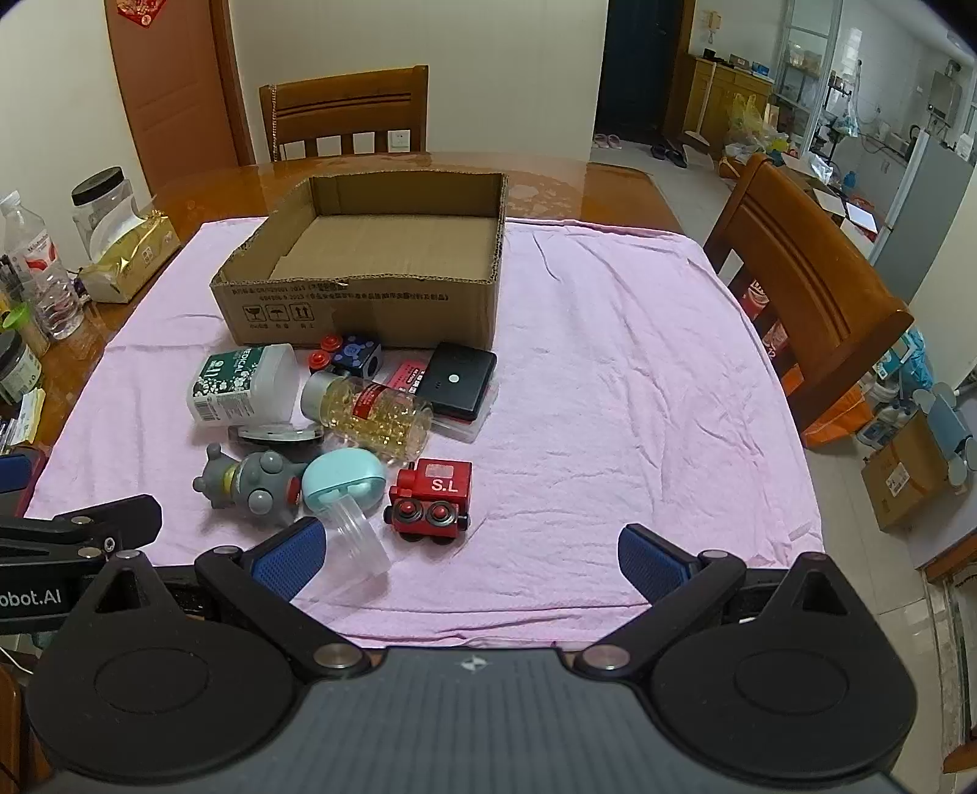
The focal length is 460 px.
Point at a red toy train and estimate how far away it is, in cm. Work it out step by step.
Location: (433, 498)
Endpoints: (389, 498), (469, 503)
Span in pixels = √((469 − 389)² + (503 − 498)²) = 80 px
Actual span ≈ 5.2 cm
Distance = focal length × actual span ÷ span in pixels = 460 × 5.2 ÷ 80 = 29.9 cm
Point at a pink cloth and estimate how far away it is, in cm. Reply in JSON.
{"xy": [642, 397], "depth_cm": 36.4}
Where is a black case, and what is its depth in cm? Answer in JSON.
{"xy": [461, 379], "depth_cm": 35.2}
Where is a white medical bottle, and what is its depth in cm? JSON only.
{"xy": [243, 384], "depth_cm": 31.2}
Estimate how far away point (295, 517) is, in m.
0.295
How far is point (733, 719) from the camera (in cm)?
3.9
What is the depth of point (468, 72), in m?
1.663
